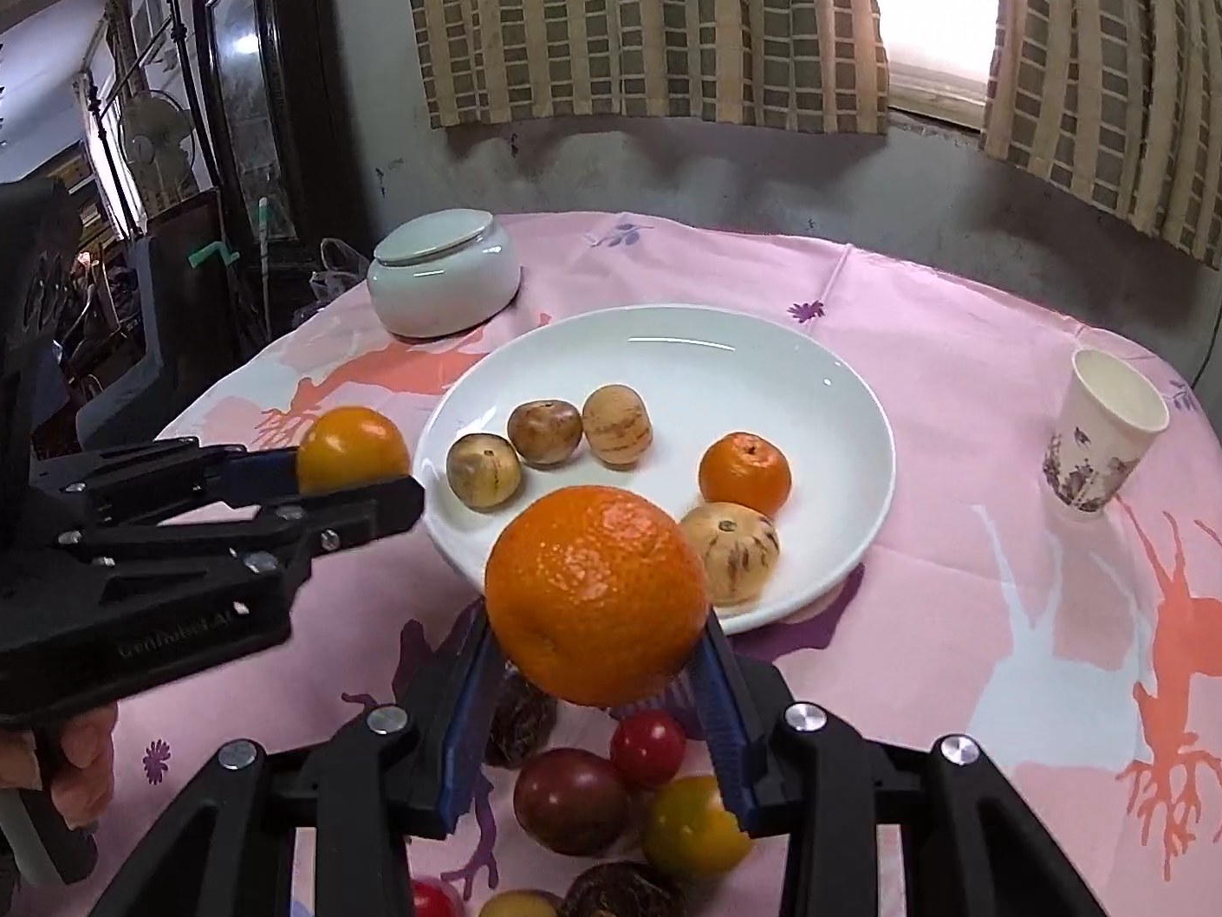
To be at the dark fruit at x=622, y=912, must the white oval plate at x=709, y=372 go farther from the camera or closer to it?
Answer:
Closer.
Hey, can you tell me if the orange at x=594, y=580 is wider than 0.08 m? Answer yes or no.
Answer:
No.
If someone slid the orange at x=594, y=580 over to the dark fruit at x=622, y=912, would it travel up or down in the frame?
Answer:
Down.
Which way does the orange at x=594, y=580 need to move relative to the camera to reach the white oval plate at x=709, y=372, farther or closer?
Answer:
Farther.
